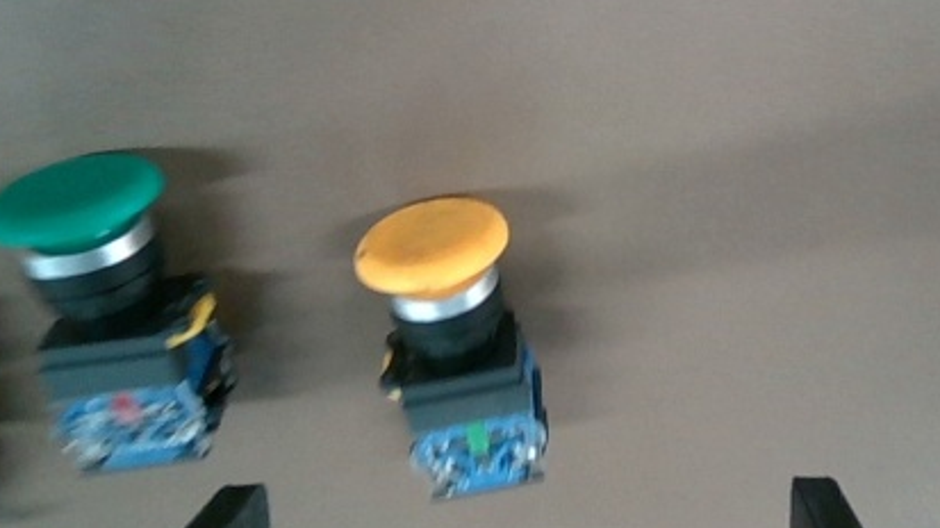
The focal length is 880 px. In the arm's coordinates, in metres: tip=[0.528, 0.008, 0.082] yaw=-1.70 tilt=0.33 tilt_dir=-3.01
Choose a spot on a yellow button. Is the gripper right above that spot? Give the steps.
Yellow button: pixel (435, 246)
Where the gripper would land: (525, 258)
Offset right in the image ≈ -0.022 m
Offset up in the image ≈ 0.019 m
Image right, in the arm's axes = (cos(yaw), sin(yaw)) = (cos(-1.70), sin(-1.70)) = (-0.129, -0.992)
Image up, in the arm's axes = (-sin(yaw), cos(yaw)) = (0.992, -0.129)
Move = offset right × image right + offset up × image up = -0.022 × (-0.129, -0.992) + 0.019 × (0.992, -0.129) = (0.022, 0.019) m
Goal = tip + move = (0.528, 0.008) + (0.022, 0.019) = (0.550, 0.027) m
Distance to move = √(0.022² + 0.019²) = 0.029 m
Lined up (within 0.02 m)? 0.029 ≥ 0.02, so no
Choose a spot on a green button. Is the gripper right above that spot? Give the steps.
Green button: pixel (76, 203)
Where the gripper would land: (525, 258)
Offset right in the image ≈ -0.105 m
Offset up in the image ≈ 0.035 m
Image right, in the arm's axes = (cos(yaw), sin(yaw)) = (cos(-1.70), sin(-1.70)) = (-0.129, -0.992)
Image up, in the arm's axes = (-sin(yaw), cos(yaw)) = (0.992, -0.129)
Move = offset right × image right + offset up × image up = -0.105 × (-0.129, -0.992) + 0.035 × (0.992, -0.129) = (0.048, 0.100) m
Goal = tip + move = (0.528, 0.008) + (0.048, 0.100) = (0.576, 0.108) m
Distance to move = √(0.048² + 0.100²) = 0.111 m
Lined up (within 0.02 m)? 0.111 ≥ 0.02, so no
